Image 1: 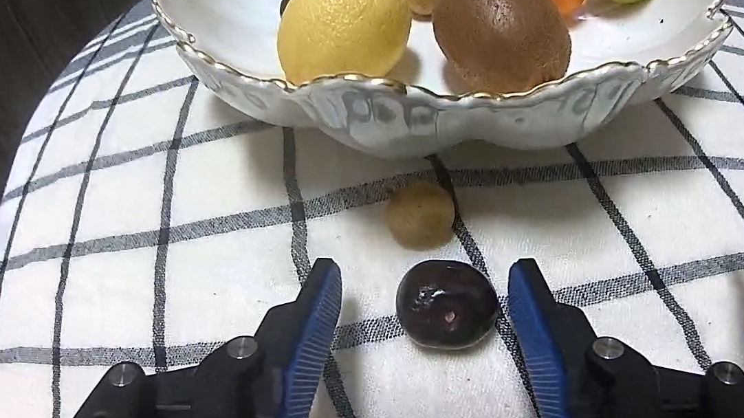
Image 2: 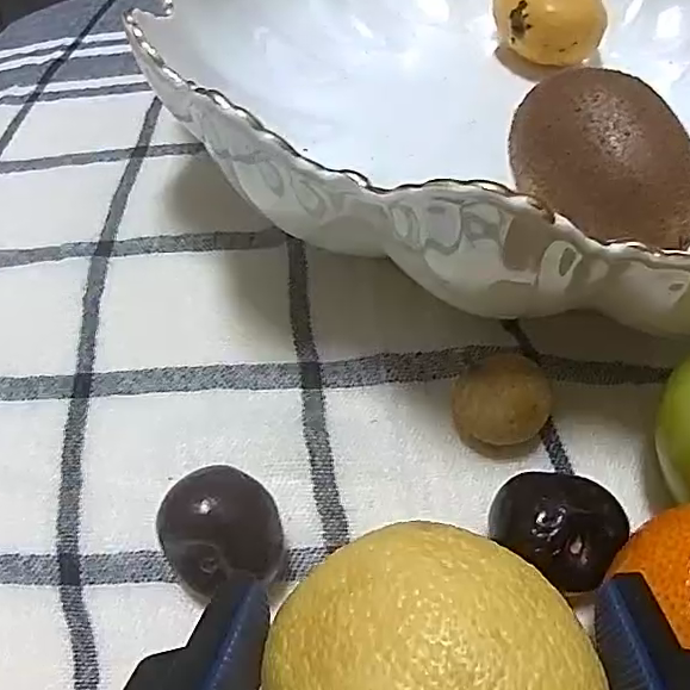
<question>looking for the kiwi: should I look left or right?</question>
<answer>Right.</answer>
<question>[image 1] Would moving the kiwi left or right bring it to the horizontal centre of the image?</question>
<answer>Left.</answer>
